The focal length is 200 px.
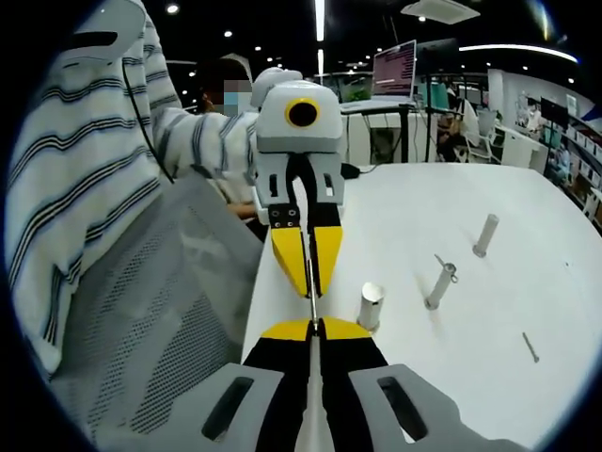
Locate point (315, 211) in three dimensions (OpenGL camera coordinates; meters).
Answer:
(0.004, 0.014, -0.145)

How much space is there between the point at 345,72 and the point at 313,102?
18.049 feet

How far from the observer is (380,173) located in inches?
18.81

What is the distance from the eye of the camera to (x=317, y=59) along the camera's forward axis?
11.955ft

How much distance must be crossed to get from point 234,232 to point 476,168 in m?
0.716

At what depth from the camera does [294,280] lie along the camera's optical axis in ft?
0.399

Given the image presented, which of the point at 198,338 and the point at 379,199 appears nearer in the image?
the point at 198,338

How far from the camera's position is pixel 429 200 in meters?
0.352

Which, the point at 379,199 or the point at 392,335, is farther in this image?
the point at 379,199

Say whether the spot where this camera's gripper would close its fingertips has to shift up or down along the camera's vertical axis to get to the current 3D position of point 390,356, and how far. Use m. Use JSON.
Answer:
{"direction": "down", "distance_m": 0.058}

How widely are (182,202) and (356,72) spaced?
556.5 cm

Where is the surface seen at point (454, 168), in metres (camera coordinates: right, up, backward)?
(0.435, 0.189, -0.469)

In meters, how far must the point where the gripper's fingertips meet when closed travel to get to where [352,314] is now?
0.089

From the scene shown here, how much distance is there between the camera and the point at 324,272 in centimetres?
12.4

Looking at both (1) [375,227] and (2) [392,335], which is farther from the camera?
(1) [375,227]

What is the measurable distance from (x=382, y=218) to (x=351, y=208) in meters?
0.064

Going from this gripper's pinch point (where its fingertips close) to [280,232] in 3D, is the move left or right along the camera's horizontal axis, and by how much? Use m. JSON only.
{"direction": "left", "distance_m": 0.024}

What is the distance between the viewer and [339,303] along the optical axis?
0.215 metres

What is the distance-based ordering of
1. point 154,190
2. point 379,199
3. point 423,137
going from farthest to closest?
1. point 423,137
2. point 379,199
3. point 154,190

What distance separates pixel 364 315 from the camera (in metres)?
0.163

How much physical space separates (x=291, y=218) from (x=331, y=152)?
0.270 feet

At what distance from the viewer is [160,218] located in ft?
0.619

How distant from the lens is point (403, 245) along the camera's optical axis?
0.269m

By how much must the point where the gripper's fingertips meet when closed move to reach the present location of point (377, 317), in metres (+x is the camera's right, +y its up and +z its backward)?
(0.058, -0.018, -0.040)

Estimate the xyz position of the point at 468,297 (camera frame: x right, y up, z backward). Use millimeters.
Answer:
(193, -81, -178)

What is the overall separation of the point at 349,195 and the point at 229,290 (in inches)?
11.48

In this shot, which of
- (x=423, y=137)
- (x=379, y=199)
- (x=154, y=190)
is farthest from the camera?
(x=423, y=137)
